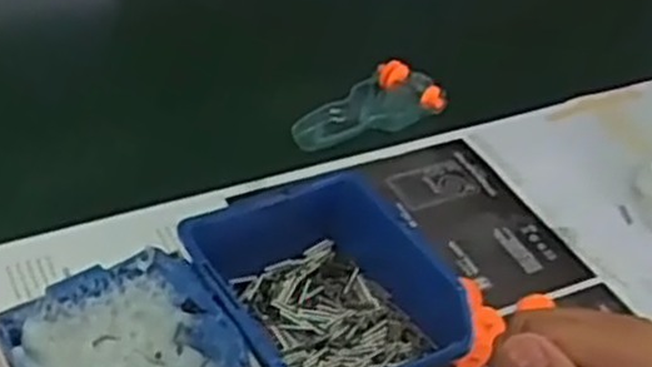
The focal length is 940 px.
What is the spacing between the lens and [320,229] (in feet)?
1.77

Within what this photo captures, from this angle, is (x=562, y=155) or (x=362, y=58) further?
(x=362, y=58)

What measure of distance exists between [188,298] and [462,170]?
24.2cm

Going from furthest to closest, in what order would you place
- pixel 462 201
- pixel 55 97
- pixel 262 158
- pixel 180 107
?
pixel 262 158
pixel 180 107
pixel 55 97
pixel 462 201

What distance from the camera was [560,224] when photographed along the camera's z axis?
60.6cm

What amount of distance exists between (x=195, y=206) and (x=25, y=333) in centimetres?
16.8

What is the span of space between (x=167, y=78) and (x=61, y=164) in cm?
17.1

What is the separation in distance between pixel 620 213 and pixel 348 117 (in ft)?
0.64

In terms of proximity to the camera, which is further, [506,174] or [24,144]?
[24,144]

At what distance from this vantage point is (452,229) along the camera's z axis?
1.975 feet

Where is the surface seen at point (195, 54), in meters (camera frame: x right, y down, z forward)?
(-0.157, -0.155, 1.128)

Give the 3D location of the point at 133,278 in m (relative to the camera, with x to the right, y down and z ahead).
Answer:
(-0.099, 0.049, 0.480)

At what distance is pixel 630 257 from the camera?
590mm

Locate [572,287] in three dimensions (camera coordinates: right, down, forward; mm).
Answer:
(143, 61, 566)

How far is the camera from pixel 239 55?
116.0 cm

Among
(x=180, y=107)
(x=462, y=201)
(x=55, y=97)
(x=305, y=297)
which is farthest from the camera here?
(x=180, y=107)

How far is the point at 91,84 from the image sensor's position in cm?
108.8

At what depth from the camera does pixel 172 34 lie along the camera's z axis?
108.0cm

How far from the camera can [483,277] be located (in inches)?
22.26

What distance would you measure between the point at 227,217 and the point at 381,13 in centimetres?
74.3

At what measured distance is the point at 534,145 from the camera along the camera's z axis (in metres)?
0.67

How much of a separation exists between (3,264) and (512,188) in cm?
33.4

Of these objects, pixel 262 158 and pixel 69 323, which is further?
pixel 262 158
